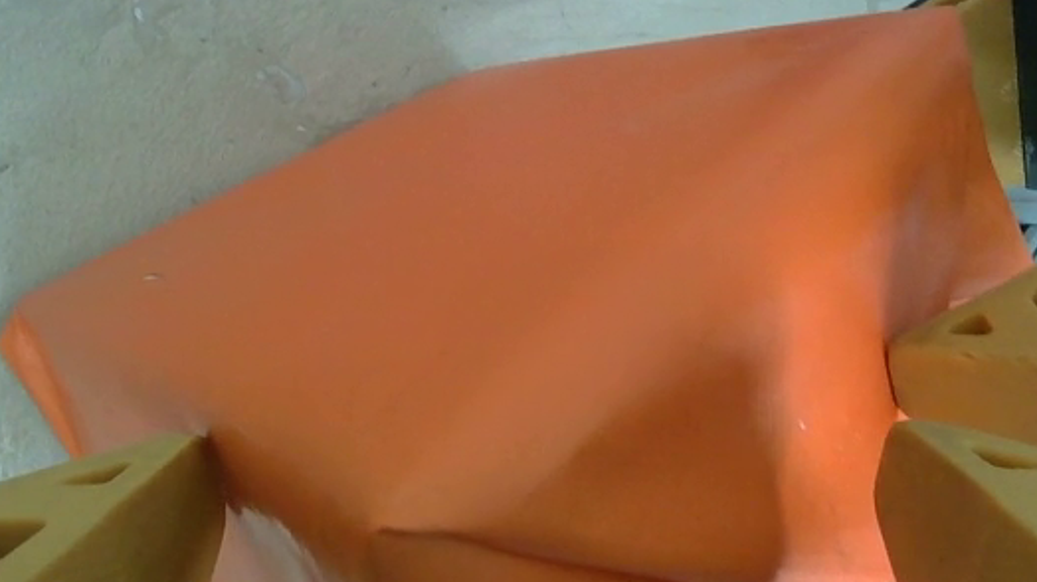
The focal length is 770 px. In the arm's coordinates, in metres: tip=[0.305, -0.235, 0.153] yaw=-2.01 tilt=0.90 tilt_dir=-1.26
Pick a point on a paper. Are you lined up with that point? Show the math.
Paper: pixel (563, 303)
Where the gripper would land if lowered vertically: (543, 460)
Error right in the image: about 0.002 m
Error up in the image: about 0.019 m
Image right, in the arm's axes = (cos(yaw), sin(yaw)) = (cos(-2.01), sin(-2.01)) = (-0.425, -0.905)
Image up, in the arm's axes = (-sin(yaw), cos(yaw)) = (0.905, -0.425)
Move = error right * image right + error up * image up = 0.002 * (-0.425, -0.905) + 0.019 * (0.905, -0.425) = (0.016, -0.010) m
Target = tip + move = (0.305, -0.235) + (0.016, -0.010) = (0.321, -0.245) m
Distance to move = sqrt(0.016^2 + (-0.010)^2) = 0.019 m
Lined up (within 0.02 m)? 0.019 < 0.02, so yes
